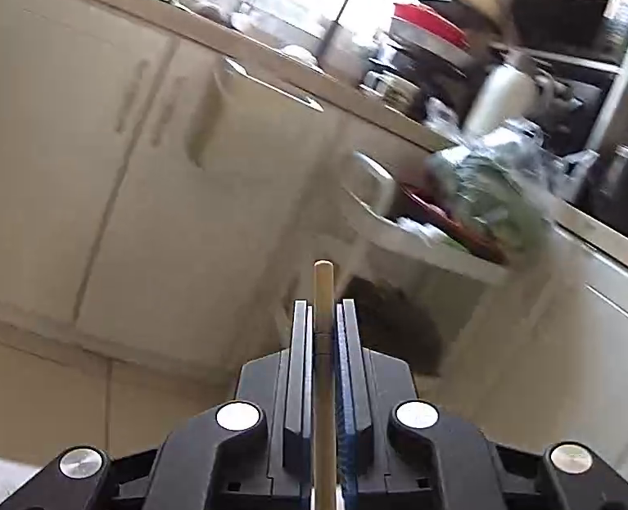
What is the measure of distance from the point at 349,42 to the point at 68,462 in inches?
60.80

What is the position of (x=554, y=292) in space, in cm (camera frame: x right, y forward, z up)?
(44.7, 86.4, -8.0)

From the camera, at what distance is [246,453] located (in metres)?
0.079

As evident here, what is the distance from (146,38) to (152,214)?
341mm

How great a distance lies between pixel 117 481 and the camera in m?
0.075

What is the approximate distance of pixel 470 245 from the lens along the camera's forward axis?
88.1 centimetres

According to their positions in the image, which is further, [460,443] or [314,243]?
[314,243]

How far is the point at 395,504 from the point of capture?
72 millimetres

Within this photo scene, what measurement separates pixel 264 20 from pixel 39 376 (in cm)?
108.4

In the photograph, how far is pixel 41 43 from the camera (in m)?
0.748

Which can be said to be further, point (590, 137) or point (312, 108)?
point (590, 137)

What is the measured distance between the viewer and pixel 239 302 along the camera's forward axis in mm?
1104

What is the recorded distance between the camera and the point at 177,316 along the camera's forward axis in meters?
1.080

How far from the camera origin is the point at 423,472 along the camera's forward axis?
75 millimetres

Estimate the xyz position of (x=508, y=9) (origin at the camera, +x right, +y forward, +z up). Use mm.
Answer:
(529, 1166, 647)

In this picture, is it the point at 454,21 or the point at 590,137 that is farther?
the point at 454,21

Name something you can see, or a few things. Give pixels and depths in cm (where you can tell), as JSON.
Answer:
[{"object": "wooden chopstick", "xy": [323, 443]}, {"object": "cluttered counter", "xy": [564, 115], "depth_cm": 110.0}]
